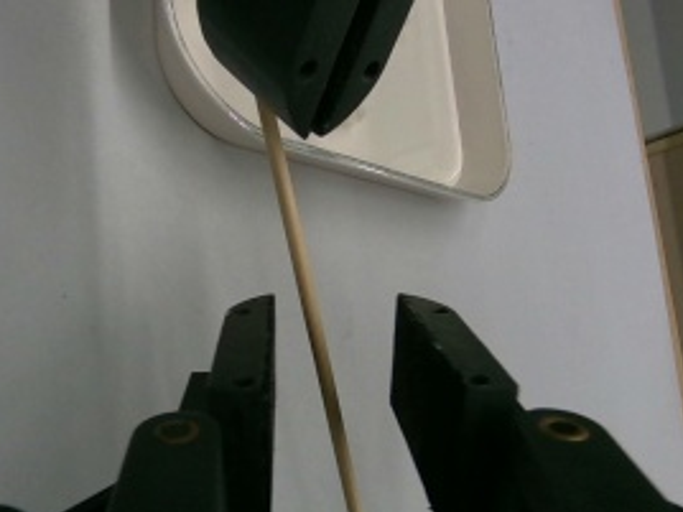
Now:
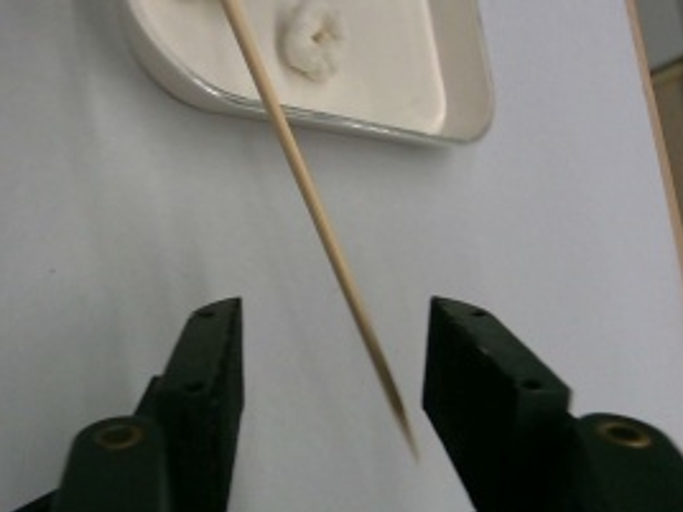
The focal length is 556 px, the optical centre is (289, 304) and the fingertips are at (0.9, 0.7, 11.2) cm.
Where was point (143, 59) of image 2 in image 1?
[177, 88]
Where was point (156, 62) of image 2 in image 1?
[192, 92]
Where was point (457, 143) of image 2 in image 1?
[472, 198]
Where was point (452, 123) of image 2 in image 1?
[467, 178]
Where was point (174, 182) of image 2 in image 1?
[196, 211]
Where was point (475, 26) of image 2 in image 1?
[496, 90]
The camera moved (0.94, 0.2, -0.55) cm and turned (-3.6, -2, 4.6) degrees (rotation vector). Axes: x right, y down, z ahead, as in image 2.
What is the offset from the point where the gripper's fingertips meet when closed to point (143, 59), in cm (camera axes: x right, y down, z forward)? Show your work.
In image 1: (177, 88)
Lens distortion: small
Without the rotation = (177, 88) rotated by (3.6, 2, -4.6) degrees = (176, 58)
Shift in x = 176 − 143 = 33 px
Pixels from centre = 176 − 289 = -113 px
Depth = (focal length × move right − pixels from centre × move ahead) ÷ shift = (556 × 0.94 − (-113) × (-0.55)) ÷ 33 = (522.64 − 62.15) ÷ 33 = 460.49 ÷ 33 = 14.0 cm
Right of the camera = (x − centre x) × depth ÷ focal length = (143 − 289) × 14.0 ÷ 556 = -3.7 cm
Down from the camera = (y − centre y) × depth ÷ focal length = (59 − 304) × 14.0 ÷ 556 = -6.2 cm
Offset = (right, down, depth) − fingertips = (-3.7, -6.2, 14.0) − (0.9, 0.7, 11.2) = (-4.6, -6.9, 2.8) cm
Between the fingers? no
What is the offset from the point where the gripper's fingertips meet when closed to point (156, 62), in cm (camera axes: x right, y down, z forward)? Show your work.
In image 1: (192, 92)
Lens distortion: small
Without the rotation = (192, 92) rotated by (3.6, 2, -4.6) degrees = (191, 60)
Shift in x = 191 − 156 = 35 px
Pixels from centre = 191 − 289 = -98 px
Depth = (focal length × move right − pixels from centre × move ahead) ÷ shift = (556 × 0.94 − (-98) × (-0.55)) ÷ 35 = (522.64 − 53.9) ÷ 35 = 468.74 ÷ 35 = 13.4 cm
Right of the camera = (x − centre x) × depth ÷ focal length = (156 − 289) × 13.4 ÷ 556 = -3.2 cm
Down from the camera = (y − centre y) × depth ÷ focal length = (62 − 304) × 13.4 ÷ 556 = -5.8 cm
Offset = (right, down, depth) − fingertips = (-3.2, -5.8, 13.4) − (0.9, 0.7, 11.2) = (-4.1, -6.5, 2.2) cm
Between the fingers? no
